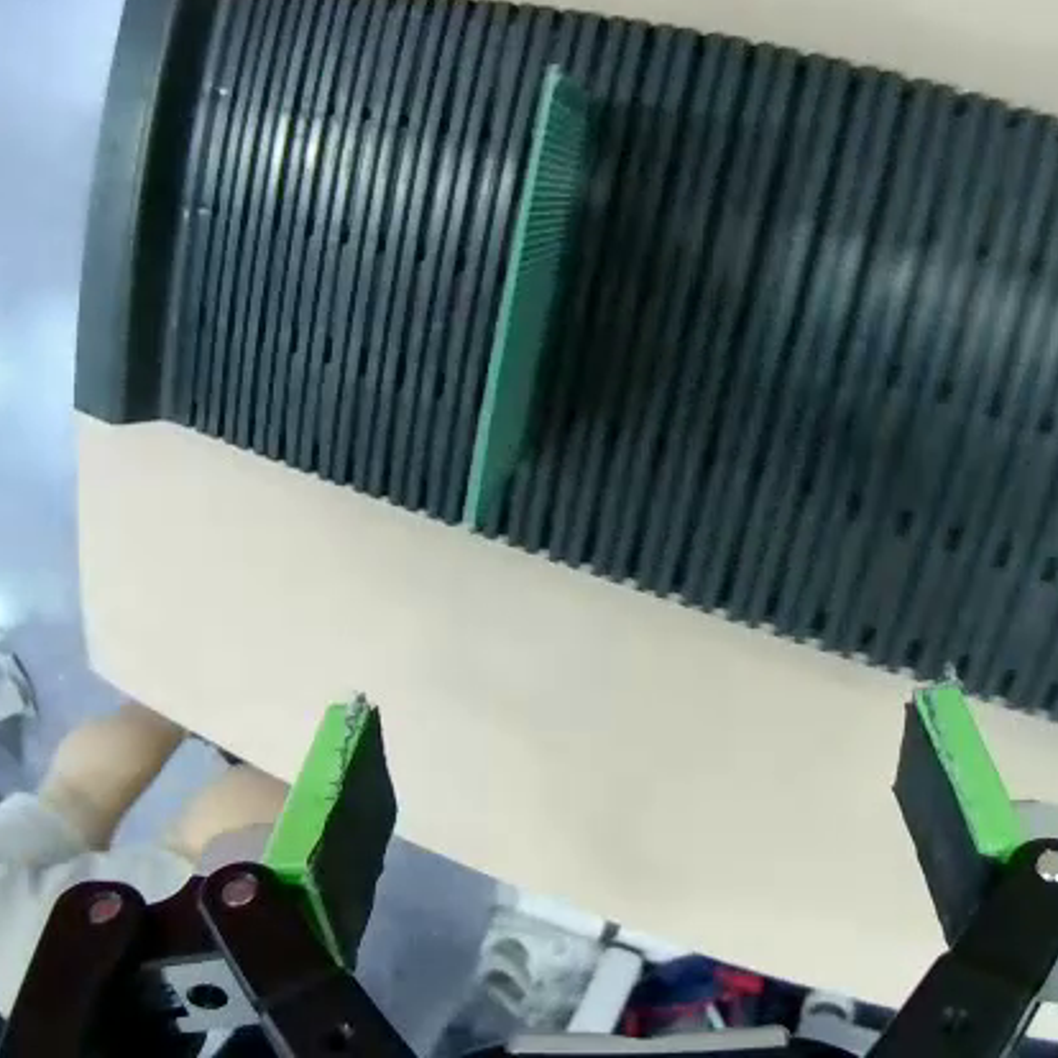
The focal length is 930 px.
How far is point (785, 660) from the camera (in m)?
0.31
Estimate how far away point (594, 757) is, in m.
0.34
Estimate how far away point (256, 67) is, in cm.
30.1
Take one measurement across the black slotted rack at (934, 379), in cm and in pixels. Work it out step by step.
True size: about 17.7 cm
Edge pixels: (671, 597), (848, 66)
Size in pixels = sqrt((848 - 671)^2 + (597 - 66)^2) = 560 px
